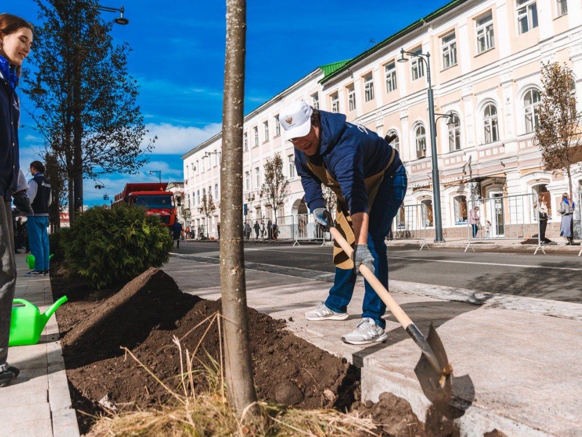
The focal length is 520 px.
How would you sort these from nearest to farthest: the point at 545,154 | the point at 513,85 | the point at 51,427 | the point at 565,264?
the point at 51,427 < the point at 565,264 < the point at 545,154 < the point at 513,85

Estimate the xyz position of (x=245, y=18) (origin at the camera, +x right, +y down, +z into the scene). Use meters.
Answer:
(-0.20, -0.87, 2.23)

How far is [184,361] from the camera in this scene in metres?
3.04

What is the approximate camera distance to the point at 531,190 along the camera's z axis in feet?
70.8

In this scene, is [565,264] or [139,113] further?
[139,113]

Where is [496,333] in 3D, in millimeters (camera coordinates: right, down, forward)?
(1404, 785, 3564)

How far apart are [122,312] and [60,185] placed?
56.4ft

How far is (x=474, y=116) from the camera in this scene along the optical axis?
24423 mm

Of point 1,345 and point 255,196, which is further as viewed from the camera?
point 255,196

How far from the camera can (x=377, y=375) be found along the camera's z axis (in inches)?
103

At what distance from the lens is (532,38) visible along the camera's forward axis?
21.5m

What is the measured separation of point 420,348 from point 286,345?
103 cm

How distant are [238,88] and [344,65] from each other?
33984 millimetres

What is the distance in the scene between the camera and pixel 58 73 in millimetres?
13424

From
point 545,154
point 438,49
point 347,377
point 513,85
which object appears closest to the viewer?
point 347,377

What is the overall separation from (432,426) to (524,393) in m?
0.45

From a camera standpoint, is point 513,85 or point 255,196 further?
point 255,196

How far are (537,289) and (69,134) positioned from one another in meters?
11.7

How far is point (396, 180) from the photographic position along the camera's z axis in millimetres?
3800

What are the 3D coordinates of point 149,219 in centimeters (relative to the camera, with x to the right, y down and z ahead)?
(-170, 2, 620)

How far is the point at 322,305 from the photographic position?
13.9ft

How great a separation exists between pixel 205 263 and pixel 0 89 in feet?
27.2

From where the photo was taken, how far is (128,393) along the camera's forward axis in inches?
104
